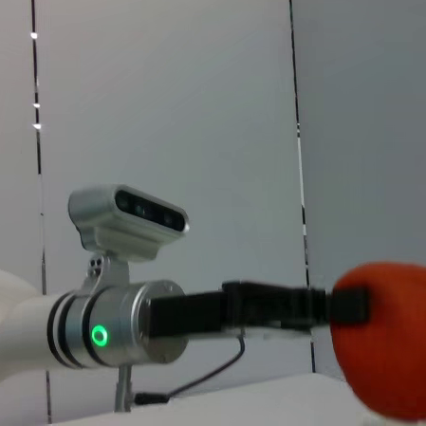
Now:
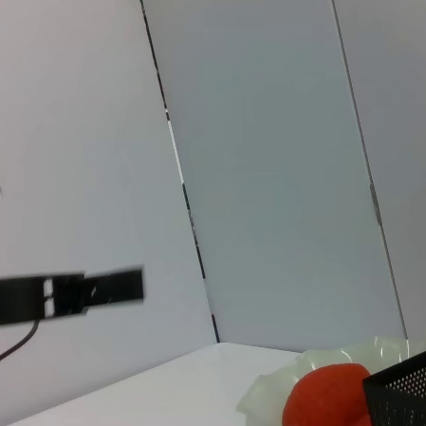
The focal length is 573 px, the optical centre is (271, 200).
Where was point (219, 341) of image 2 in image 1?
[315, 370]
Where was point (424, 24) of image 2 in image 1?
out of view
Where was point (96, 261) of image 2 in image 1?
[210, 268]
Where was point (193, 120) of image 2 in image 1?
[324, 145]
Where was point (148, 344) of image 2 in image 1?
[246, 360]
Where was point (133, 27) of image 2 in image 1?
[280, 49]
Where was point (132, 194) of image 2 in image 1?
[253, 209]
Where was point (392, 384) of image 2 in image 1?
out of view
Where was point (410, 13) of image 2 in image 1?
out of view
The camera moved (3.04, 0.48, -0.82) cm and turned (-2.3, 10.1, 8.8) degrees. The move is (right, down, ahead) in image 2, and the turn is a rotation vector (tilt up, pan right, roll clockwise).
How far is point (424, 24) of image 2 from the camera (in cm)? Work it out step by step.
Match in image 1: out of view, so can't triangulate
Depth by eye ≈ 56.0 cm
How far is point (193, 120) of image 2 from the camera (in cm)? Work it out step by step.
Match in image 1: (324, 145)
Lens distortion: small
Corrected for the turn = (324, 145) rotated by (2.3, -10.1, -8.8) degrees = (212, 122)
Disparity in x = 212 - 193 = 19 px
Pixels from centre = 212 - 271 = -59 px
Depth = (focal length · move right - pixels from centre · move ahead) / disparity = (573 · 3.04 - (-59) · (-0.82)) / 19 = (1741.92 - 48.38) / 19 = 1693.54 / 19 = 89.1 cm
